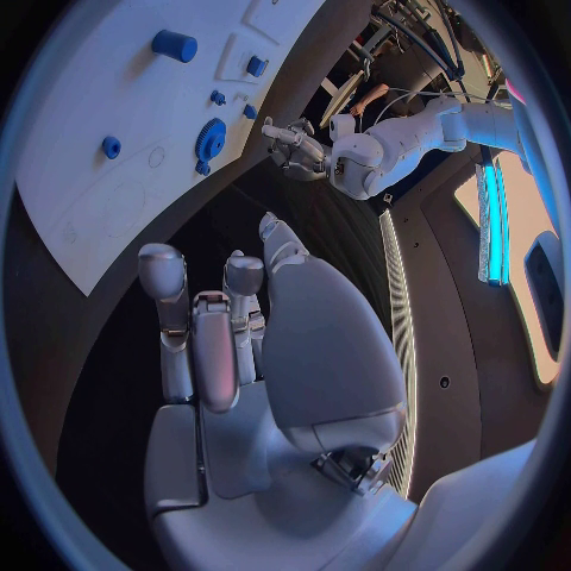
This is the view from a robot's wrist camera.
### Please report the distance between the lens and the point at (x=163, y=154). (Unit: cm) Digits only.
13.6

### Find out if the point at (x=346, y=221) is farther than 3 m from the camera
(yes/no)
no

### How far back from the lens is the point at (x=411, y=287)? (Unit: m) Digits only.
1.443

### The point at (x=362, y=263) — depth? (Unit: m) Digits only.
1.395

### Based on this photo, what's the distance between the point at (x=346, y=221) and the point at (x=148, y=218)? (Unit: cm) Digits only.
166.1

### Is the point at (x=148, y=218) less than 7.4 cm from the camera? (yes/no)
no

